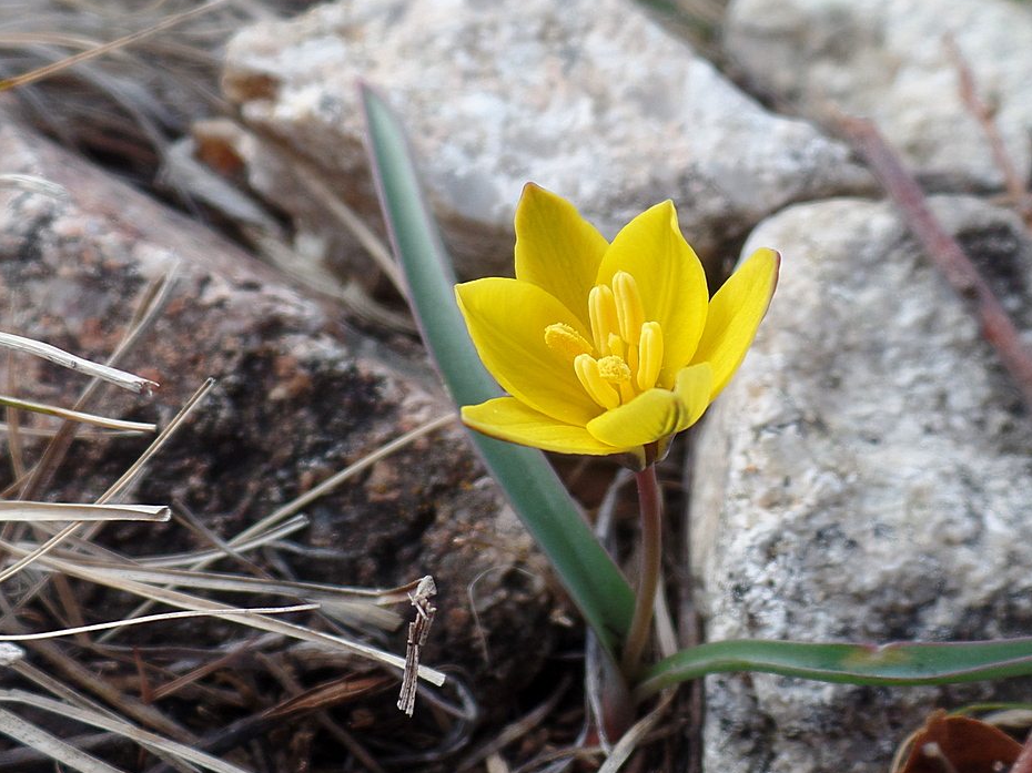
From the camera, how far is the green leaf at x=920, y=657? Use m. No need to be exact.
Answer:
0.13 meters.
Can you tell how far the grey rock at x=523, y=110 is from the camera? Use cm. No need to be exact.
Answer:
Roughly 19 centimeters from the viewpoint.
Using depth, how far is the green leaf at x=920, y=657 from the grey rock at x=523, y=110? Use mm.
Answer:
I'd say 107 millimeters.
